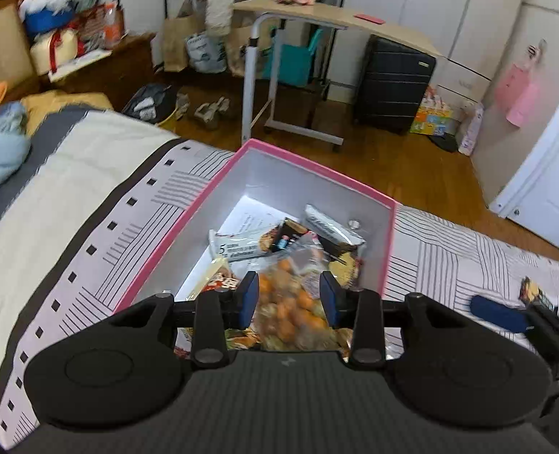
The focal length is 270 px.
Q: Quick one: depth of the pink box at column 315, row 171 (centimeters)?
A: 33.1 cm or so.
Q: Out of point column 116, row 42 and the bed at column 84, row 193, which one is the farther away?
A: That's point column 116, row 42.
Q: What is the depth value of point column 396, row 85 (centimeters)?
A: It's about 116.2 cm away.
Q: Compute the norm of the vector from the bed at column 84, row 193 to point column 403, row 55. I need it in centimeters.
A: It's about 138.5 cm.
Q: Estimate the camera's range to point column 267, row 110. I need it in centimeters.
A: Estimated at 116.3 cm.
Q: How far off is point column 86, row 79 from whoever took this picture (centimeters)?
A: It's about 61.8 cm away.
